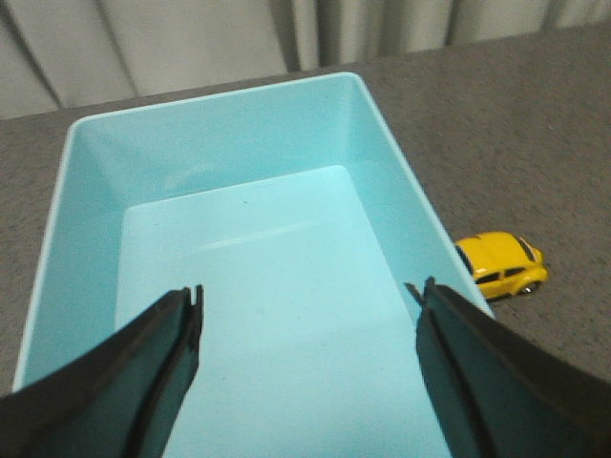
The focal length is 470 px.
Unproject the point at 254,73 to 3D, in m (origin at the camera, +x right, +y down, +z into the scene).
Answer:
(-0.065, -0.168, 0.589)

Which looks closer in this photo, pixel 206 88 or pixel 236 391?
pixel 236 391

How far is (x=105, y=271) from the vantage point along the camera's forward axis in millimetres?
368

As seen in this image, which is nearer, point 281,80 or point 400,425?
point 400,425

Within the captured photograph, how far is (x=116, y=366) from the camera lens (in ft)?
0.248

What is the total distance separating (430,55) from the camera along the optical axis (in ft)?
1.969

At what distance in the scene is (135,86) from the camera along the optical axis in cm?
57.6

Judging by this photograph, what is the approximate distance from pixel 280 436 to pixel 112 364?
257 mm

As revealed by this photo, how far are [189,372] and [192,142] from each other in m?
0.328

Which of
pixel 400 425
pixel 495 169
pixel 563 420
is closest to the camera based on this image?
pixel 563 420

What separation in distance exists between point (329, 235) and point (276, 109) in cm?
11.9

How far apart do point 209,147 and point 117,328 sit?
6.63 inches

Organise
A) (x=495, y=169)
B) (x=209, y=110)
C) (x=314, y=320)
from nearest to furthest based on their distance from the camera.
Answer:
(x=314, y=320) < (x=209, y=110) < (x=495, y=169)

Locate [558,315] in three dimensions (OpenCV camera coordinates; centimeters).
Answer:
(18.6, 7.9, 34.8)

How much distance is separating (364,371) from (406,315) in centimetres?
5.5

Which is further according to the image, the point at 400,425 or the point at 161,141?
the point at 161,141

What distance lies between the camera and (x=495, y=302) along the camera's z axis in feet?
1.176

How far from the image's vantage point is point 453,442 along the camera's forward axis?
92 millimetres

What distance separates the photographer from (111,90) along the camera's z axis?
0.566 m

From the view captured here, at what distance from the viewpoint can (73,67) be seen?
531mm

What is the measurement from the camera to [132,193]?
1.436 ft

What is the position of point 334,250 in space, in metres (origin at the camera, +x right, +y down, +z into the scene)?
(0.024, 0.036, 0.397)

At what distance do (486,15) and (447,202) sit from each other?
0.324 meters
